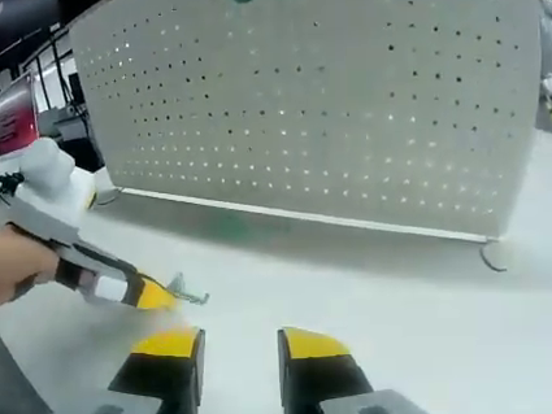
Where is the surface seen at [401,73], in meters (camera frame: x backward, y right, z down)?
(-0.245, 0.138, -0.138)

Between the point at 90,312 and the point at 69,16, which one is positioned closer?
the point at 90,312

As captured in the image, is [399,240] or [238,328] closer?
[238,328]

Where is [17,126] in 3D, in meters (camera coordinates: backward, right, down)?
(-0.528, -0.773, -0.247)

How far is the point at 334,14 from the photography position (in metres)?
0.23

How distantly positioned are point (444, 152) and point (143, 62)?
0.42m

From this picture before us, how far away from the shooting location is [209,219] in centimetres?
41.0

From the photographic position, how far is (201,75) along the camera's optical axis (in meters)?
0.32

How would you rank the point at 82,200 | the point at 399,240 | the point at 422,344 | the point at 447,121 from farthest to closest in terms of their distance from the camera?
the point at 399,240, the point at 447,121, the point at 422,344, the point at 82,200

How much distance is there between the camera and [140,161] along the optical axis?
0.45 metres

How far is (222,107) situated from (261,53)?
3.58 inches

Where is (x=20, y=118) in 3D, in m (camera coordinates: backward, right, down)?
(-0.516, -0.746, -0.265)

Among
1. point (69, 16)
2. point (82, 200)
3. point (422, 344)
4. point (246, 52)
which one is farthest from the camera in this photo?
point (69, 16)

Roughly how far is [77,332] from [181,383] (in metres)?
0.28

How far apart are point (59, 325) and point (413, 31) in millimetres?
523

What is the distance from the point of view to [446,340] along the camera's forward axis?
20.7cm

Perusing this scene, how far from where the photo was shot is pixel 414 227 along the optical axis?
1.110ft

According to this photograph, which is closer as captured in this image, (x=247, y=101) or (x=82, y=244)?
(x=82, y=244)

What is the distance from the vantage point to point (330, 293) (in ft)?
0.91

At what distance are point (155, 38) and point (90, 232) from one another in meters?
0.34

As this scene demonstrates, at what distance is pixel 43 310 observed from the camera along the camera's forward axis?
0.25 metres

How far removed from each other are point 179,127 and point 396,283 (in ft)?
1.17

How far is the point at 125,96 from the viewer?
377 mm
